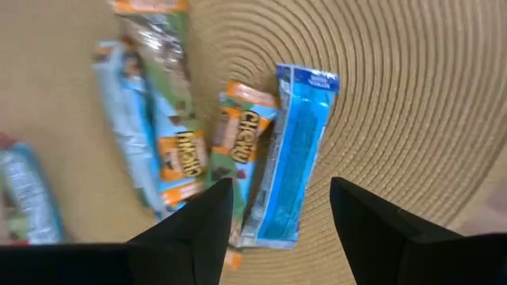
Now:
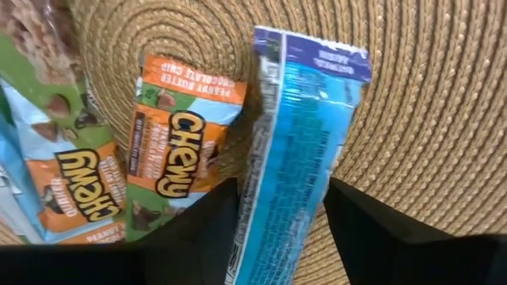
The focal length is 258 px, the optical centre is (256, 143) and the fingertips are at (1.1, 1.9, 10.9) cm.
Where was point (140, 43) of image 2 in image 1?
[222, 74]
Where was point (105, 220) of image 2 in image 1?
[192, 178]
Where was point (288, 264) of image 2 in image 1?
[297, 202]
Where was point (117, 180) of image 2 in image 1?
[203, 152]
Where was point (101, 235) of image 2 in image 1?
[187, 188]
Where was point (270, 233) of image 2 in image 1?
[286, 179]
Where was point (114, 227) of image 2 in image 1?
[195, 184]
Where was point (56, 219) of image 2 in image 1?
[169, 173]
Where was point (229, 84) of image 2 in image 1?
[270, 96]
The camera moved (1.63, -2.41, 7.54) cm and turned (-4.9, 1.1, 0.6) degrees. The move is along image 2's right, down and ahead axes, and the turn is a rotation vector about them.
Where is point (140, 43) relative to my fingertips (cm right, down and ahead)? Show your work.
Same point in image 1: (222, 74)
Lens distortion: small
Without the rotation = (222, 74) rotated by (4.9, -1.1, -0.6) degrees = (215, 50)
Parallax in x = 215 − 140 = 75 px
Pixels from centre = 215 − 256 = -41 px
Depth = (focal length × move right − pixels from centre × move ahead) / parallax = (258 × 1.63 − (-41) × 7.54) / 75 = (420.54 − (-309.14)) / 75 = 729.68 / 75 = 9.7 cm
Right of the camera = (x − centre x) × depth / focal length = (140 − 256) × 9.7 / 258 = -4.4 cm
Down from the camera = (y − centre y) × depth / focal length = (43 − 143) × 9.7 / 258 = -3.8 cm
From the fingertips = (right, down, depth) − fingertips = (-4.4, -3.8, 9.7) − (1.1, 1.9, 10.9) = (-5.5, -5.7, -1.2) cm
Between the fingers? no
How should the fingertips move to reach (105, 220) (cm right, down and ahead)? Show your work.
Same point in image 1: (192, 178)
Lens distortion: small
Without the rotation = (192, 178) rotated by (4.9, -1.1, -0.6) degrees = (188, 157)
Parallax in x = 188 − 105 = 83 px
Pixels from centre = 188 − 256 = -68 px
Depth = (focal length × move right − pixels from centre × move ahead) / parallax = (258 × 1.63 − (-68) × 7.54) / 83 = (420.54 − (-512.72)) / 83 = 933.26 / 83 = 11.2 cm
Right of the camera = (x − centre x) × depth / focal length = (105 − 256) × 11.2 / 258 = -6.6 cm
Down from the camera = (y − centre y) × depth / focal length = (220 − 143) × 11.2 / 258 = 3.3 cm
From the fingertips = (right, down, depth) − fingertips = (-6.6, 3.3, 11.2) − (1.1, 1.9, 10.9) = (-7.7, 1.4, 0.3) cm
Between the fingers? no
